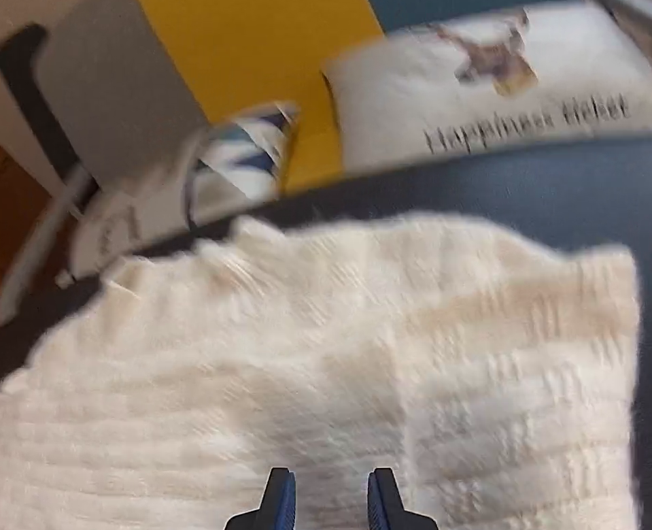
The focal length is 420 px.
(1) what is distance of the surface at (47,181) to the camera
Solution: Around 1290 millimetres.
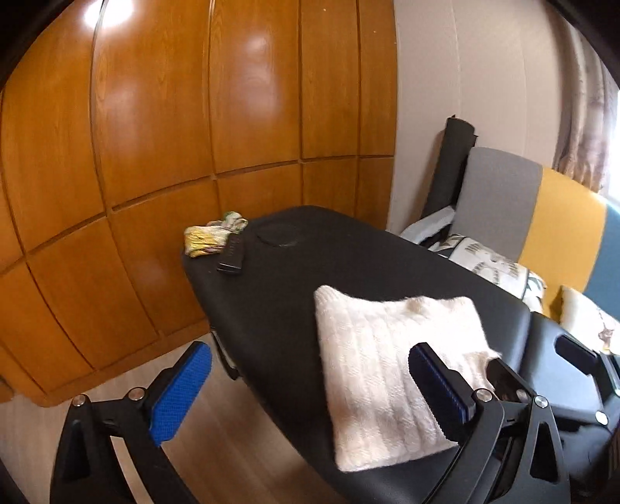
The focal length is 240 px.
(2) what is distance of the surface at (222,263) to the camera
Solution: Around 513 millimetres.
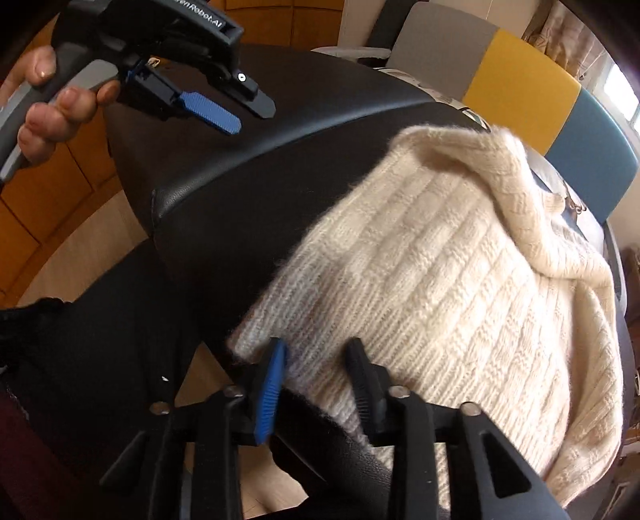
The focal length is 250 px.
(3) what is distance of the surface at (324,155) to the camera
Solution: Around 231 millimetres.
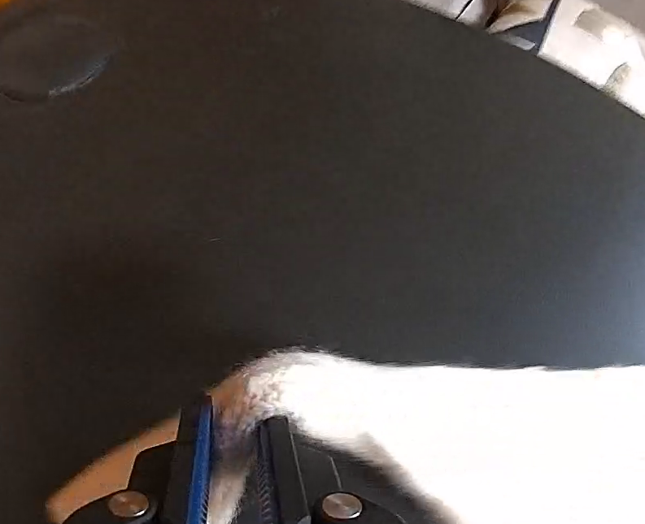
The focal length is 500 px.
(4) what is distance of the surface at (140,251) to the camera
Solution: Around 262 millimetres.
